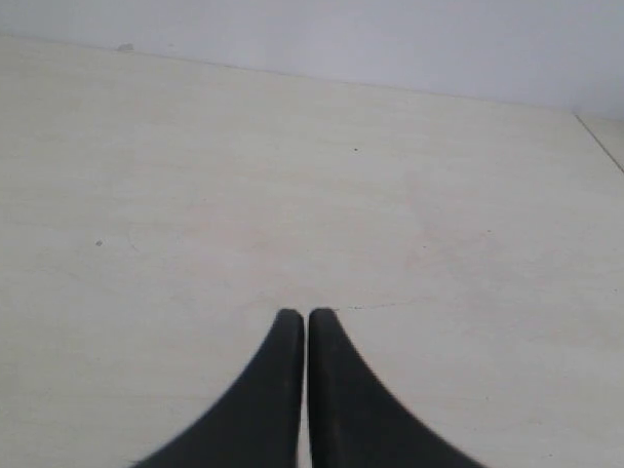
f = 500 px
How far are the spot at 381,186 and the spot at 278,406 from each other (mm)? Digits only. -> 412
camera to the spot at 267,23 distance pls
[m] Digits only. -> 0.598
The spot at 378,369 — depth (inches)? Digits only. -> 12.4
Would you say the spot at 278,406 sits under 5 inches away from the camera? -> Yes.
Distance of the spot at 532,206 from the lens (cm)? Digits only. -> 48.4
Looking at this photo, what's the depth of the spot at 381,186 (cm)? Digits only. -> 47.7
